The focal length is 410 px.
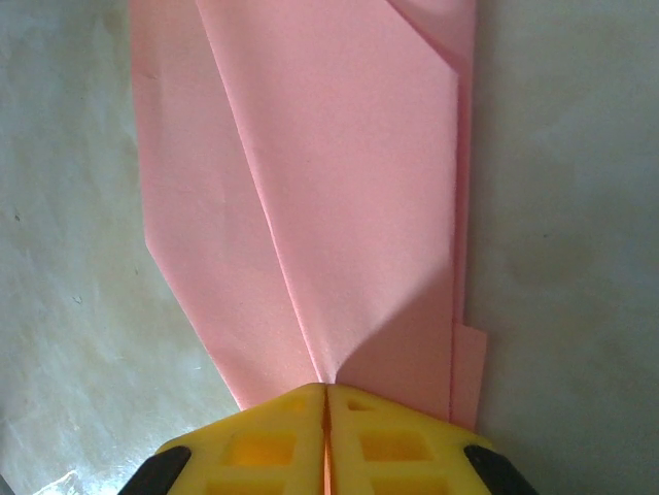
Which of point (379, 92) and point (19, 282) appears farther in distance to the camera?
point (19, 282)

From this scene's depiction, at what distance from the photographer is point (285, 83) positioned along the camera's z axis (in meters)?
0.084

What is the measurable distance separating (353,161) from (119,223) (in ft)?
0.299

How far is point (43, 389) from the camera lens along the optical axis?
19.8 centimetres

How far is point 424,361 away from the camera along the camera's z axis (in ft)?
0.252

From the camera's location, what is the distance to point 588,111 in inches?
2.25

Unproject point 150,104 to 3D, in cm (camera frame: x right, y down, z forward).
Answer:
(-5.0, -4.1, 11.2)

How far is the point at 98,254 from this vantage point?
14.4cm

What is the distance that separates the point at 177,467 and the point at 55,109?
0.462ft

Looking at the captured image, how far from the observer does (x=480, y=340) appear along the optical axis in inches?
2.81

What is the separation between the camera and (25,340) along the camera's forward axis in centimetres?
20.1

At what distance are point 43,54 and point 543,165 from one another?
165 mm

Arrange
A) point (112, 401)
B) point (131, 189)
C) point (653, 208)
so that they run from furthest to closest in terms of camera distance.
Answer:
point (112, 401) > point (131, 189) > point (653, 208)

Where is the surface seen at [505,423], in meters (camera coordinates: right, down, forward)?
(0.031, 0.031, 0.072)

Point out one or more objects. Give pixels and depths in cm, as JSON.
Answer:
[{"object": "paper", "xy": [330, 186], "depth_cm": 8.2}, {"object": "pale table", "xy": [566, 206], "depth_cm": 6.1}]

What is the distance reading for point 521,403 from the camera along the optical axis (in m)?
0.069

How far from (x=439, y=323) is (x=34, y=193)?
0.567ft
